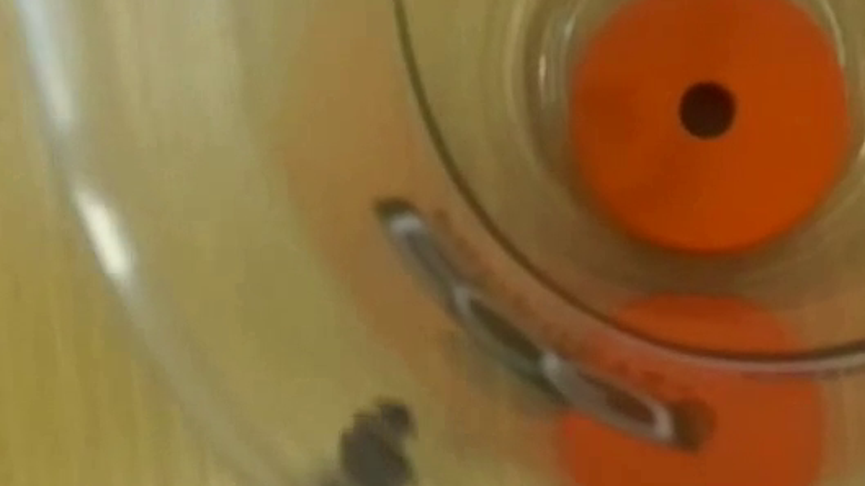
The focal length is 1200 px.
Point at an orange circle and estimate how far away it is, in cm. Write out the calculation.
Position in the image: (703, 174)
Endpoints: (569, 115), (849, 115)
Size in pixels = 849 - 569 = 280 px
Real size: about 3.6 cm
Depth = focal length * real size / size in pixels = 1200 * 3.6 / 280 = 15.4 cm
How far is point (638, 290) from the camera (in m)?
0.170
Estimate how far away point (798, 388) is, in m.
0.170
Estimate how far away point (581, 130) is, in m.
0.160
